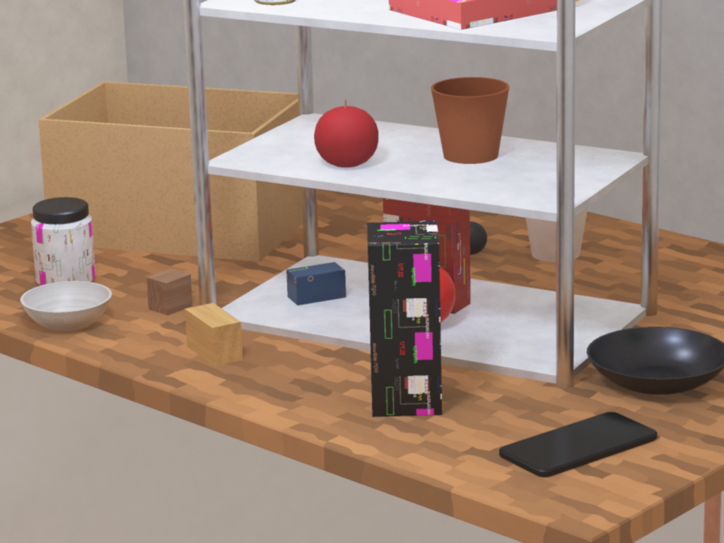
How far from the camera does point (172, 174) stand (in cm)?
292.4

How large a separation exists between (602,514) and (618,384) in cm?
29.7

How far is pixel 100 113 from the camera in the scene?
3.127 m

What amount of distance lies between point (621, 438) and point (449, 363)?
28.9cm

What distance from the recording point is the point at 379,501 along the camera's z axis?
4.313m

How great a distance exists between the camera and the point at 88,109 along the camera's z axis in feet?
10.137

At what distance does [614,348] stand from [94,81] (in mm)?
3906

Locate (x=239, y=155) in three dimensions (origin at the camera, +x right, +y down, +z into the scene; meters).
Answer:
(-0.144, -0.136, 2.683)

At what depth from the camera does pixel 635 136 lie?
5180 millimetres

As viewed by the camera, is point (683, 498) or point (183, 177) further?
point (183, 177)

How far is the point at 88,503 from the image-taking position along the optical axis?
4342mm

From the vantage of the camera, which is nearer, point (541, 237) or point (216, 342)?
point (216, 342)

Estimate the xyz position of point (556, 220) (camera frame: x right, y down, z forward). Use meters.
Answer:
(0.209, -0.055, 2.441)

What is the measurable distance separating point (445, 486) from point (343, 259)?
0.679m

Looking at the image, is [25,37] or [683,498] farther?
[25,37]

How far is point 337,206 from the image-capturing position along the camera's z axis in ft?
10.282

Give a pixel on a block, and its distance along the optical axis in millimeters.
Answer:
[213,334], 2575 millimeters

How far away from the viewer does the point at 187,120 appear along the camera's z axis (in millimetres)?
3111

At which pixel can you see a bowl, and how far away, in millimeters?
[66, 305], 2758 millimeters
